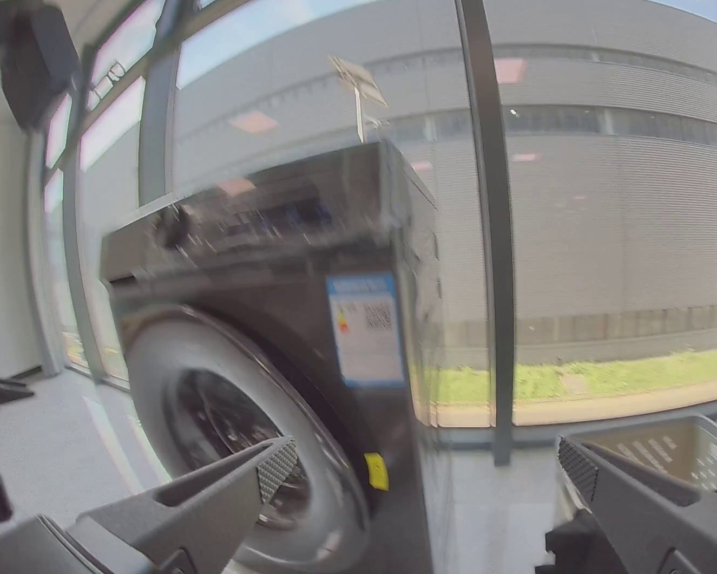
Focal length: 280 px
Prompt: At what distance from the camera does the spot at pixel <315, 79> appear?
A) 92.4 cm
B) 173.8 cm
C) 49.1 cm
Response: A

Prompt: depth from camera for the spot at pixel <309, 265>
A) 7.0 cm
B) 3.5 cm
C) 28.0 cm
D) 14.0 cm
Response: C

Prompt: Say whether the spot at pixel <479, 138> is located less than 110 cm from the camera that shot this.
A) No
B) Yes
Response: B

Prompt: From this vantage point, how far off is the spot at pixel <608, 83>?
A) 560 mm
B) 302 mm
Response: A

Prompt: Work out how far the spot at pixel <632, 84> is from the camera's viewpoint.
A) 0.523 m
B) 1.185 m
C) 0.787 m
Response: A

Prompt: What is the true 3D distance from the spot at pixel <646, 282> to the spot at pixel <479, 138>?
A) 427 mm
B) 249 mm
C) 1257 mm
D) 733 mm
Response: D

